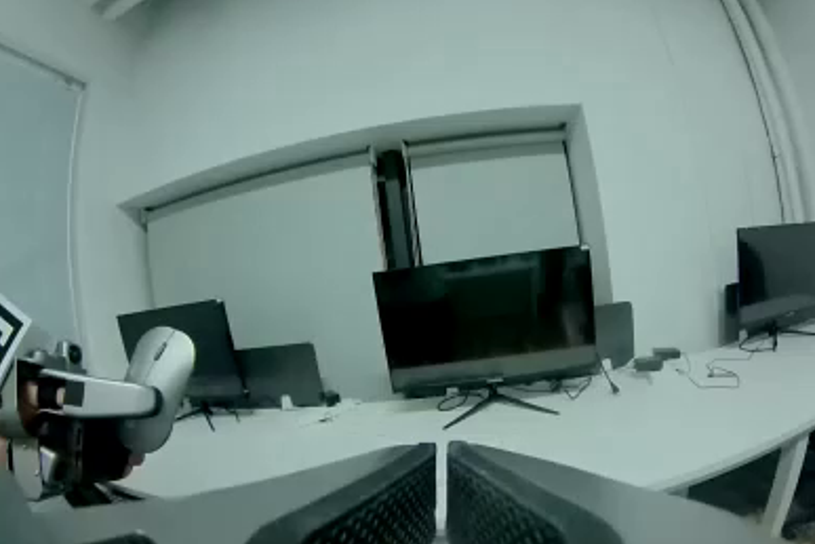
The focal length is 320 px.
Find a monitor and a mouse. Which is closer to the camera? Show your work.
Monitor: pixel (512, 319), depth ~ 87.4 cm
Mouse: pixel (165, 355), depth ~ 21.5 cm
Compare the depths: 21.5 < 87.4
Closer to the camera: mouse
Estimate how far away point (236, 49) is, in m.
1.077
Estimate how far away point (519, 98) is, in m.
1.070
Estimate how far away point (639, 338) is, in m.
1.119
